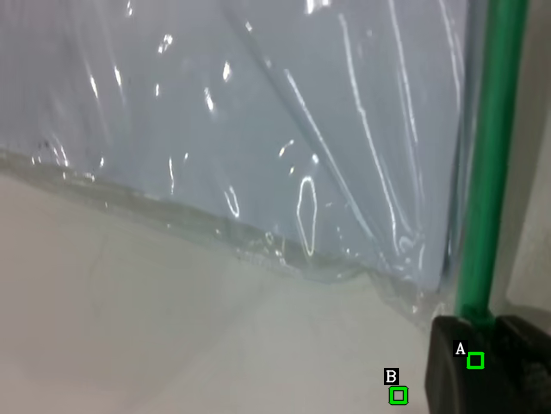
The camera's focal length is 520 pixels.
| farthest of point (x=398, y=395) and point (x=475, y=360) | Point (x=398, y=395). |
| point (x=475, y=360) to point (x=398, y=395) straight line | 2.3 inches. |
